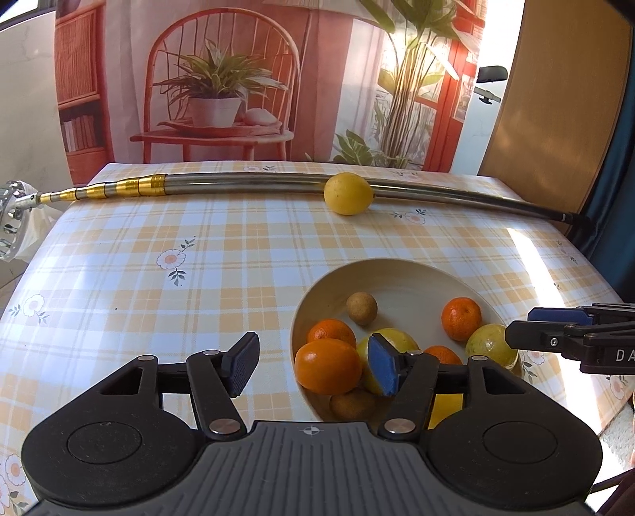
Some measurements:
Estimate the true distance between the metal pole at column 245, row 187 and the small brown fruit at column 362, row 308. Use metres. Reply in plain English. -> It's about 0.243 metres.
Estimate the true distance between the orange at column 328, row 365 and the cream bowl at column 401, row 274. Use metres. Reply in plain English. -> It's about 0.148 metres.
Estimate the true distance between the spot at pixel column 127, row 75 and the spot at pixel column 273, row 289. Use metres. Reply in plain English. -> It's about 0.750 metres.
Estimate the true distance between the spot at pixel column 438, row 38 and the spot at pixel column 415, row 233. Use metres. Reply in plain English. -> It's about 0.630 metres.
